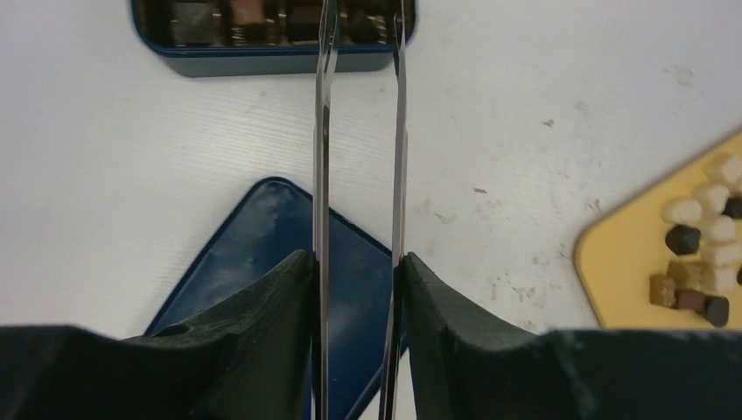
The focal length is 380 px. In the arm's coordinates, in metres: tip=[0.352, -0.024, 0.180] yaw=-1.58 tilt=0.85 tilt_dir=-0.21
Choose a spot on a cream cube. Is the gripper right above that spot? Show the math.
Cream cube: at (712, 192)
Spot straight below the gripper: (321, 223)
Gap right in the image ≈ 0.386 m
Gap up in the image ≈ 0.026 m
Image right, in the arm's axes = (cos(yaw), sin(yaw)) = (cos(-1.58), sin(-1.58)) = (-0.009, -1.000)
Image up, in the arm's axes = (-sin(yaw), cos(yaw)) = (1.000, -0.009)
Move = gap right * image right + gap up * image up = 0.386 * (-0.009, -1.000) + 0.026 * (1.000, -0.009) = (0.023, -0.386) m
New position = tip + move = (0.352, -0.024) + (0.023, -0.386) = (0.375, -0.410) m
Distance to move = sqrt(0.023^2 + (-0.386)^2) = 0.387 m
Lined up (within 0.02 m)? 0.387 >= 0.02, so no
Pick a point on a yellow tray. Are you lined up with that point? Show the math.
Yellow tray: at (622, 254)
Spot straight below the gripper: (321, 223)
Gap right in the image ≈ 0.299 m
Gap up in the image ≈ -0.035 m
Image right, in the arm's axes = (cos(yaw), sin(yaw)) = (cos(-1.58), sin(-1.58)) = (-0.009, -1.000)
Image up, in the arm's axes = (-sin(yaw), cos(yaw)) = (1.000, -0.009)
Move = gap right * image right + gap up * image up = 0.299 * (-0.009, -1.000) + (-0.035) * (1.000, -0.009) = (-0.038, -0.299) m
New position = tip + move = (0.352, -0.024) + (-0.038, -0.299) = (0.314, -0.323) m
Distance to move = sqrt((-0.038)^2 + (-0.299)^2) = 0.301 m
Lined up (within 0.02 m)? 0.301 >= 0.02, so no
